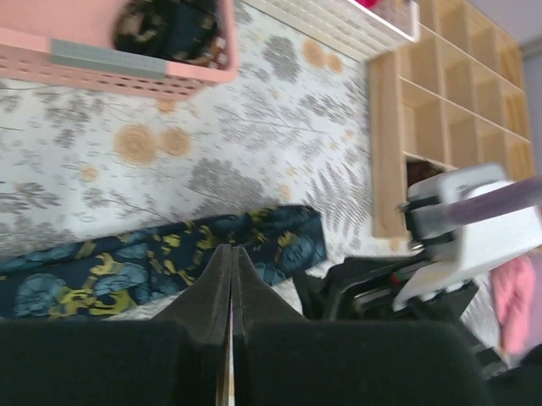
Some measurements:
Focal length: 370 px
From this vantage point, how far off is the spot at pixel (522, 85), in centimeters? 81.0 cm.
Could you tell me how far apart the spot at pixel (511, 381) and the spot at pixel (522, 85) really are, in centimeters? Straight line: 87.2 cm.
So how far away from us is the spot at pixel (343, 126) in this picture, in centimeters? Close to 51.4 cm.
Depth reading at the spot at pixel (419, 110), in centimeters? Looks like 61.1 cm.
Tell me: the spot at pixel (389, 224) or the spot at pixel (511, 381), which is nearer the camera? The spot at pixel (511, 381) sits closer.
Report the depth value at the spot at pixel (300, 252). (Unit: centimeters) It's roughly 35.7 cm from the lens.
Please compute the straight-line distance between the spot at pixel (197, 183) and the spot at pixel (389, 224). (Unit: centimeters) My estimate is 27.2 cm.
